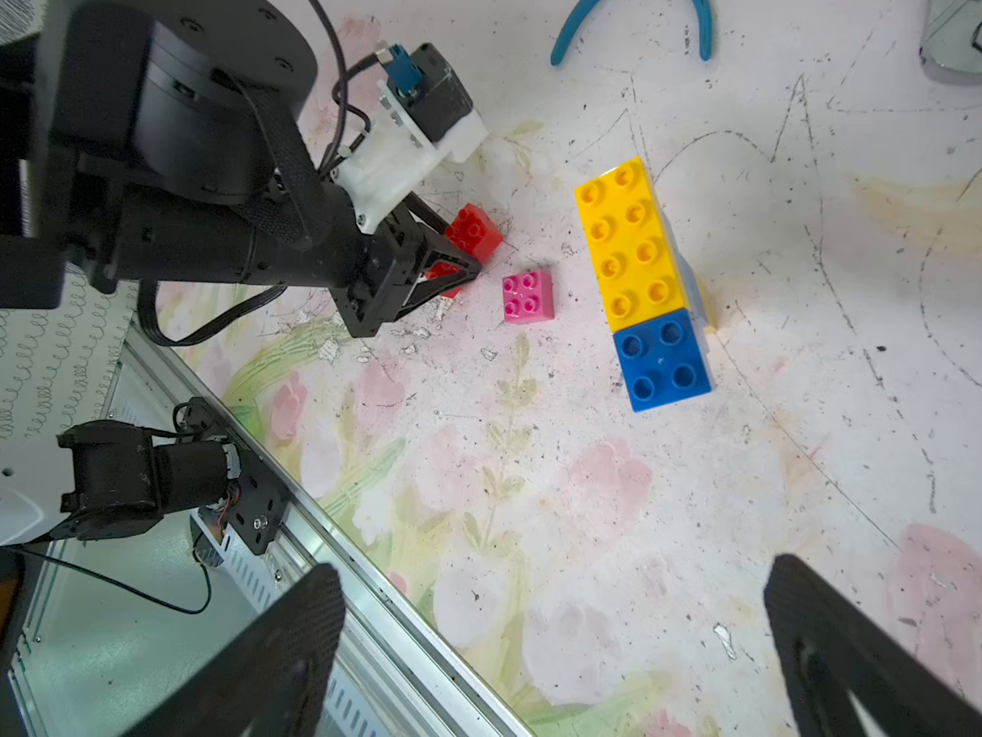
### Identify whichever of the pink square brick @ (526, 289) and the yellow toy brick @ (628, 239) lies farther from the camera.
the pink square brick

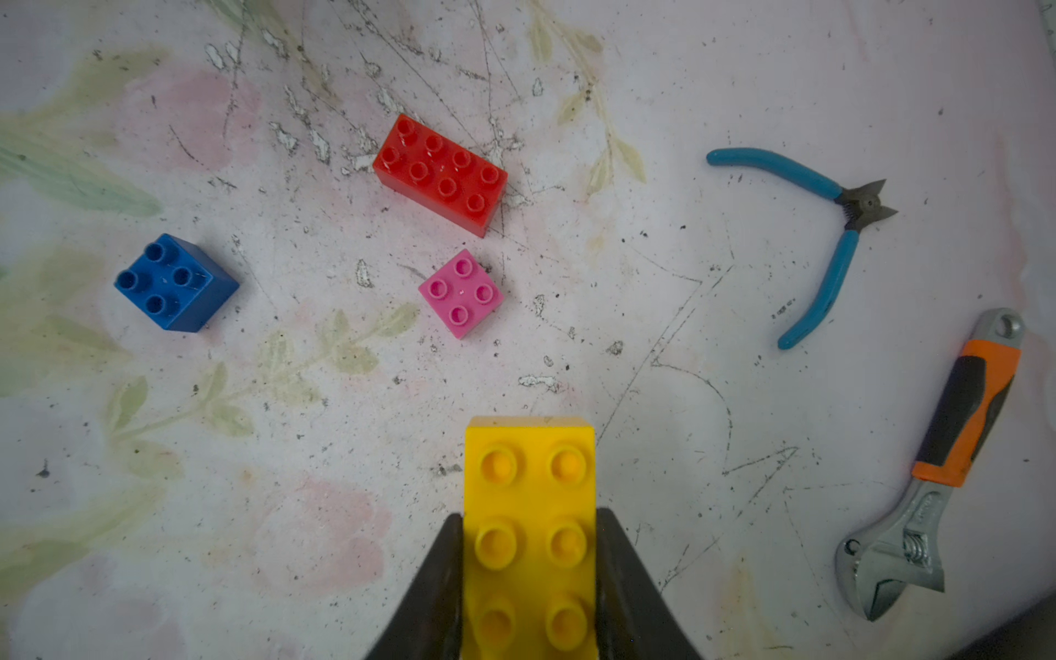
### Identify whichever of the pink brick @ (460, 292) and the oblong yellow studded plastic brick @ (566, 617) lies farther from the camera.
the pink brick

